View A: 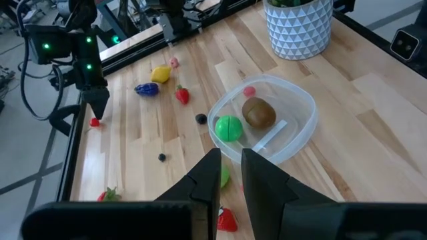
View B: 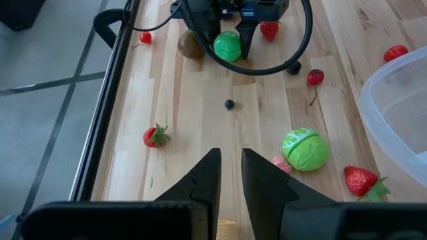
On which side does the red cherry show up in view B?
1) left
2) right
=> 2
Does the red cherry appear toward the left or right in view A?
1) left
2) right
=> 1
